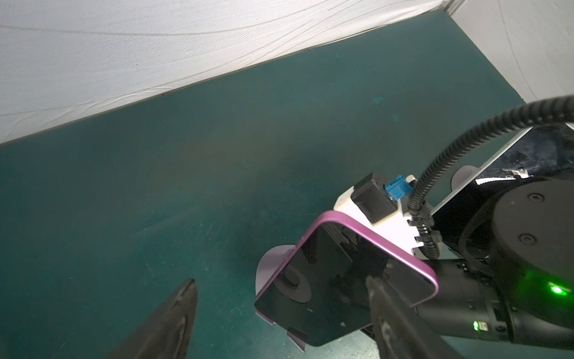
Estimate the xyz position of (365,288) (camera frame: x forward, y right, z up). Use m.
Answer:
(0.126, 0.047, -0.060)

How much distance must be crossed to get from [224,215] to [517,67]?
0.669m

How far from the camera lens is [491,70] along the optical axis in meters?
0.440

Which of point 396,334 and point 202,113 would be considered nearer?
point 396,334

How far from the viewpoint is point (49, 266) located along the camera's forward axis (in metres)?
0.220

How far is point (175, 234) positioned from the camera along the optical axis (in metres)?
0.251

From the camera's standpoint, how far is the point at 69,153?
256 mm

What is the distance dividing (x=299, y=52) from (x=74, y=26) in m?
0.299

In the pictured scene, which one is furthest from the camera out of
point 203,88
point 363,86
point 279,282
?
point 363,86

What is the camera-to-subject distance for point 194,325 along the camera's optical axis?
22.9 centimetres

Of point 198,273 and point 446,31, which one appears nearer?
point 198,273

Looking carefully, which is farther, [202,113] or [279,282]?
[202,113]

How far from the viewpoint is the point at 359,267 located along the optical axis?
0.118 m

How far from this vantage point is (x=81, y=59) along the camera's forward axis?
220 mm

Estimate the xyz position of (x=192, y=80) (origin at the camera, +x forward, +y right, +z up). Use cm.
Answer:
(31.3, -14.6, 14.2)

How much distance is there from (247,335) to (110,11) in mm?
348

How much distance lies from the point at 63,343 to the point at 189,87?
31.1 cm

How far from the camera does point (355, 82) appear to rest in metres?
0.370

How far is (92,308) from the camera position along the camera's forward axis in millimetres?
217

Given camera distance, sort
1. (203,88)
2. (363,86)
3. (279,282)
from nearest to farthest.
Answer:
(279,282)
(203,88)
(363,86)

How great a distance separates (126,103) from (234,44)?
173 millimetres

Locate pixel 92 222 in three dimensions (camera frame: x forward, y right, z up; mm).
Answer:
(239, -226, -47)

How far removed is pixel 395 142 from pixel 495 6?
41.5 cm
